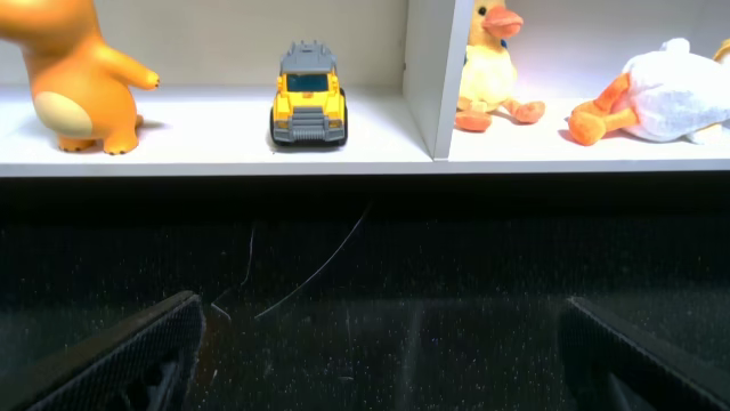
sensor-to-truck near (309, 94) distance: 11.0 inches
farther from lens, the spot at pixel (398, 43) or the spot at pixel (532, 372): The spot at pixel (398, 43)
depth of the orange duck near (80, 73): 10.3 inches
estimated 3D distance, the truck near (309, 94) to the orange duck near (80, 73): 6.4 inches
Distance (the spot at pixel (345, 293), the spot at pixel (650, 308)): 9.8 inches
